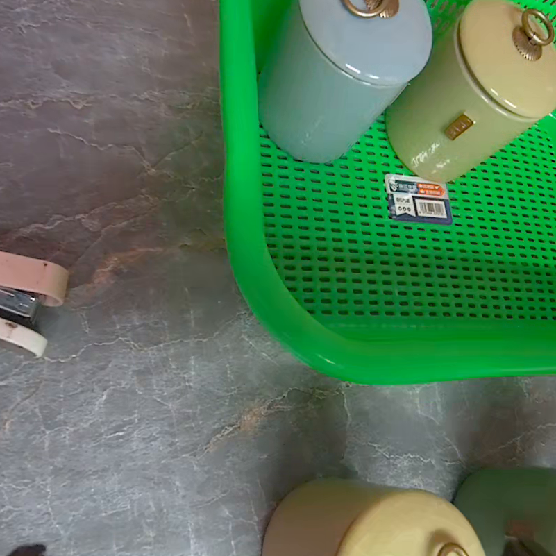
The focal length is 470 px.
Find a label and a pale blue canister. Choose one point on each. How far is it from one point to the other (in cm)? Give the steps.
Label: at (416, 197), depth ≈ 34.6 cm
Pale blue canister: at (356, 32), depth ≈ 23.7 cm
Gap in the image plane ≈ 8.4 cm
Depth gap = 34.6 - 23.7 = 10.9 cm
Straight-line distance = √(gap in the image plane² + depth gap²) = √(8.4² + 10.9²) = 13.8 cm
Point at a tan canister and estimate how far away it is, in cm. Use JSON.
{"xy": [365, 550], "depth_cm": 18.0}
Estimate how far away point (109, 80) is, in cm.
28.8
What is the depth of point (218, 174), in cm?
29.9
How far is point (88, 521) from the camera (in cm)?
22.8
